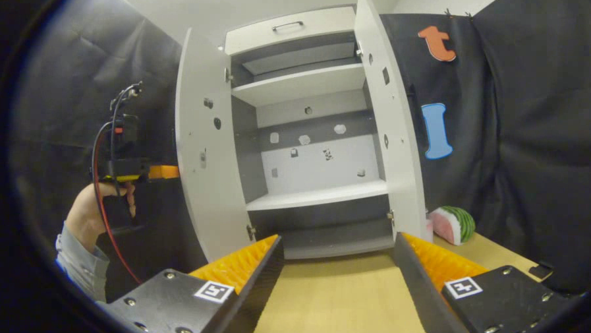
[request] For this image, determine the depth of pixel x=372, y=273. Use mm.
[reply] 609 millimeters.
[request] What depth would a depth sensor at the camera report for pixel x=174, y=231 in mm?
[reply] 863 millimeters.
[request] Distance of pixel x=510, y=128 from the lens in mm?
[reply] 637 millimeters.
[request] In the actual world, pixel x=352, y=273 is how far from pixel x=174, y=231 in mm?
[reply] 809 millimeters.
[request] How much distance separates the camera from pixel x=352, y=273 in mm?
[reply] 644 millimeters.
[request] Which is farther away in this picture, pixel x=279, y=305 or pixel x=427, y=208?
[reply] Pixel x=427, y=208.
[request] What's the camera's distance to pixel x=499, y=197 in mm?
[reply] 790 millimeters.
